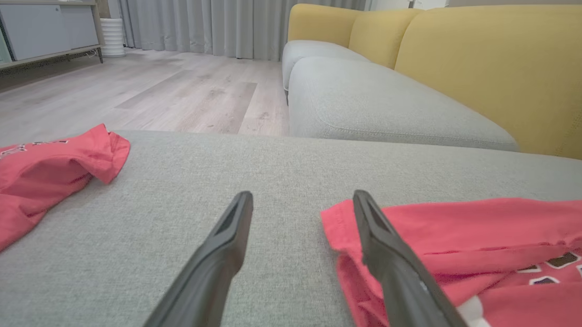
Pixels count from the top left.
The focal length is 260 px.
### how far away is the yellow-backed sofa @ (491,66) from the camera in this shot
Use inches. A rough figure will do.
32 inches.

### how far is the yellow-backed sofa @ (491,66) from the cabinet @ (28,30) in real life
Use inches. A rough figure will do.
102 inches.

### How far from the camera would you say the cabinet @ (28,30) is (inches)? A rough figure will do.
66 inches.

